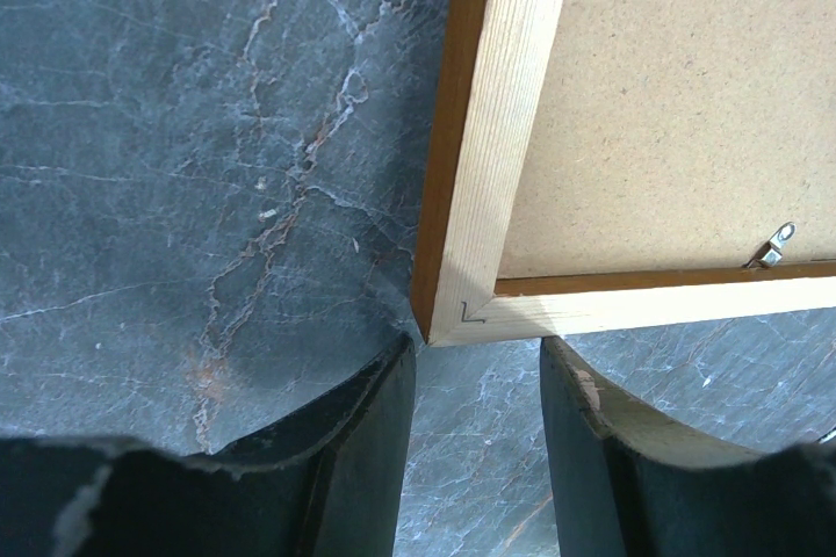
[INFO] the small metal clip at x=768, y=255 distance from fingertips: 0.102 m
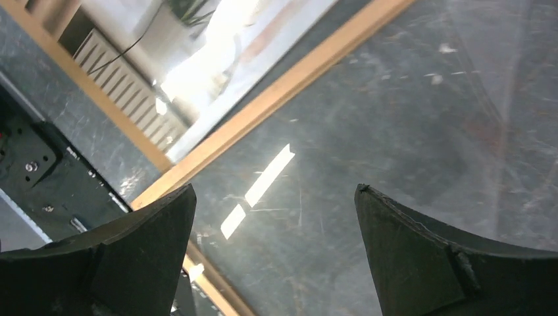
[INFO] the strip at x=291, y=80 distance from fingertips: 0.129 m
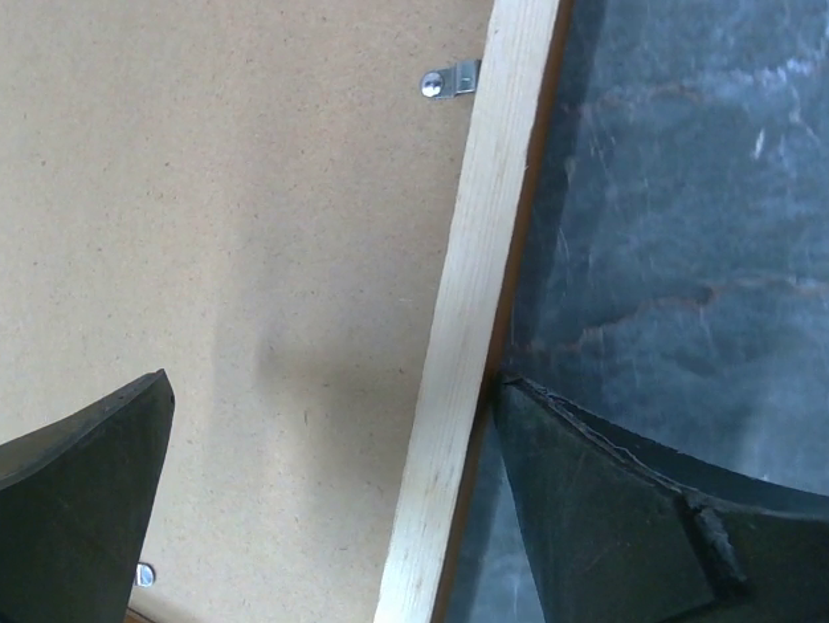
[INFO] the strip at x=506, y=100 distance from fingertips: 0.082 m
